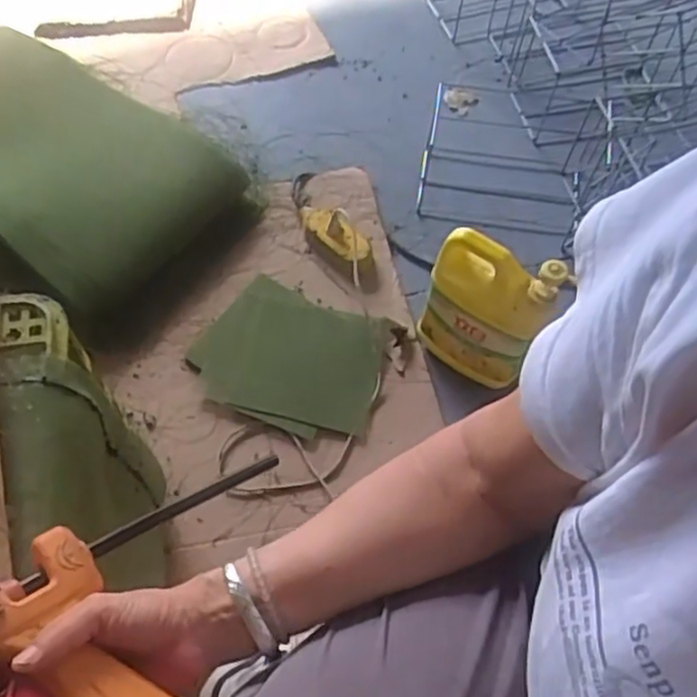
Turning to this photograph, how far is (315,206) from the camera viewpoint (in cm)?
110.5

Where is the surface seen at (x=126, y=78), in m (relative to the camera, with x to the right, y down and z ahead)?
(-0.390, -0.472, 1.240)

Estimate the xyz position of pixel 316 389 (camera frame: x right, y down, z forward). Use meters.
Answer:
(-0.045, 0.055, 0.953)

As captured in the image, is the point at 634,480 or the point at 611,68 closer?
the point at 634,480

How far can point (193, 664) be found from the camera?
42.7cm

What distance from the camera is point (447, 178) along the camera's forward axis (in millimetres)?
1162

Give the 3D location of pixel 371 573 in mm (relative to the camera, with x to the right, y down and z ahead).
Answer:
(14, 140, 445)

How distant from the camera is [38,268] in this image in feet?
3.168

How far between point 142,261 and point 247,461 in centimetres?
35.0

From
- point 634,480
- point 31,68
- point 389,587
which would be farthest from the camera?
point 31,68

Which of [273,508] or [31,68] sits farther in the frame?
[31,68]

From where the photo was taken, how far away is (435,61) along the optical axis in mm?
1319

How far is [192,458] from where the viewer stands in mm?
907

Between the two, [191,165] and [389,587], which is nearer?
[389,587]

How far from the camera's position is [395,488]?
45.7 centimetres

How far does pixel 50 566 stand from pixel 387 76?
3.586 feet

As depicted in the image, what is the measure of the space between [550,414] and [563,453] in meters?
0.022

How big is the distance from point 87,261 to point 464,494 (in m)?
0.747

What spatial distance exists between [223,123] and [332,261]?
1.007 feet

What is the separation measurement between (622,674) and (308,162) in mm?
979

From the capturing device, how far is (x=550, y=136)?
3.817 ft

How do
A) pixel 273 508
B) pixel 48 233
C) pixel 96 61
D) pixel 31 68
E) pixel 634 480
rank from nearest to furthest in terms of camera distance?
pixel 634 480 → pixel 273 508 → pixel 48 233 → pixel 31 68 → pixel 96 61

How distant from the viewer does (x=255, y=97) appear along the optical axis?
121.6cm
